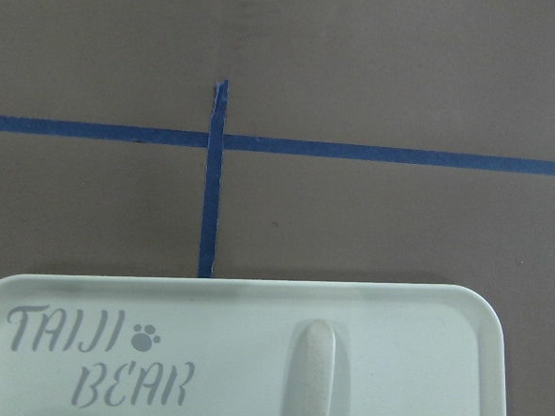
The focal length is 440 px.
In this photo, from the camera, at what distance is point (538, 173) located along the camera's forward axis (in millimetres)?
297

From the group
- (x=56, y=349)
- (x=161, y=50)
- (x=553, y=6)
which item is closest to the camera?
(x=56, y=349)

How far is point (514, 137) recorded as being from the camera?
29.9cm

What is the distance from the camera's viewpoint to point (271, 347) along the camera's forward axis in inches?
10.15

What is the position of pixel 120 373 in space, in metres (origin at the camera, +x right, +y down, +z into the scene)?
(-0.089, 0.094, 0.245)

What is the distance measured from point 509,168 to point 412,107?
7.8 centimetres

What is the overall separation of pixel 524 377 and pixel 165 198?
0.830 feet

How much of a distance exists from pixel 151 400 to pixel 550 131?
0.313m

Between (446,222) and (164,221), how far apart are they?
18.1cm

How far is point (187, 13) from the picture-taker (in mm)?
288

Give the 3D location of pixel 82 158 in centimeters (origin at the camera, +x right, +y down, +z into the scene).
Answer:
(-11.9, -3.0, 26.6)

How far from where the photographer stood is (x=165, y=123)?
0.902 ft

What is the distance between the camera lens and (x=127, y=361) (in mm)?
247

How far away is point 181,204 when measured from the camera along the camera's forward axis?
26.8cm

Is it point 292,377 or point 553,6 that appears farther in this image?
point 553,6

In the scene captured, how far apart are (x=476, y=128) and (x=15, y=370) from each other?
32.1 cm

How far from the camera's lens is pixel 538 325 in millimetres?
281

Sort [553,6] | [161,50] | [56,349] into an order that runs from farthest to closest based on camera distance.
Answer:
[553,6] → [161,50] → [56,349]

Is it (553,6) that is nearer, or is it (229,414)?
(229,414)

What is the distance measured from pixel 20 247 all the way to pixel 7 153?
58 mm

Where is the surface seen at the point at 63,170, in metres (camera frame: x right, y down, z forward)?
(-0.129, -0.022, 0.264)

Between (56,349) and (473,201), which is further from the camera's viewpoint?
(473,201)

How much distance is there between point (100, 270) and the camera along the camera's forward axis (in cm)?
25.7
